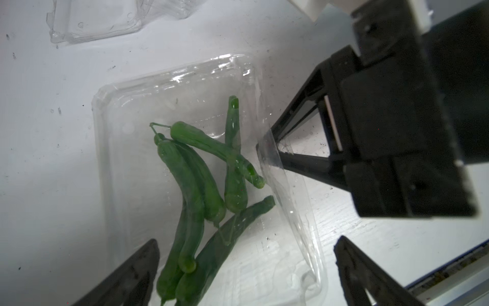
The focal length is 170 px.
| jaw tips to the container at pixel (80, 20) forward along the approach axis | 10 inches |
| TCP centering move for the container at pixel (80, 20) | left: 9 inches, then up: 5 inches |
